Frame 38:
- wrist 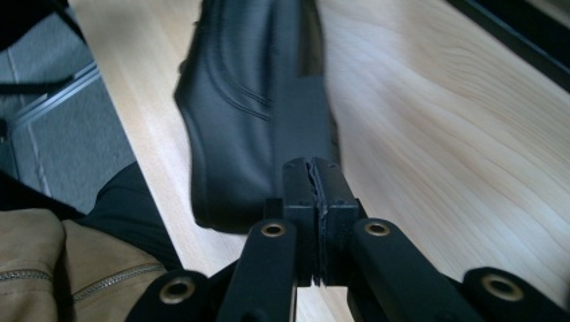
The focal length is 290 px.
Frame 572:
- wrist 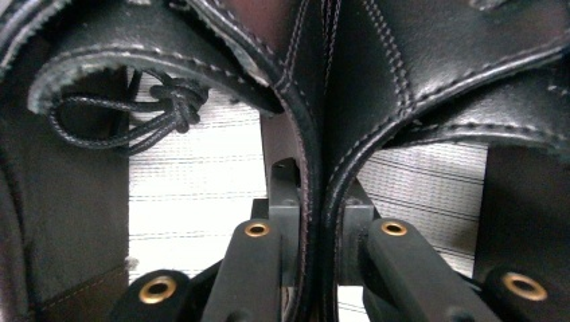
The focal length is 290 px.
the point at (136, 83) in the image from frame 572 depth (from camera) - 9.0 in.
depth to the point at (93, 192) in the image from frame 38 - 41.1 in.
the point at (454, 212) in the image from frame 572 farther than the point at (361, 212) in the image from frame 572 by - 6.3 in.
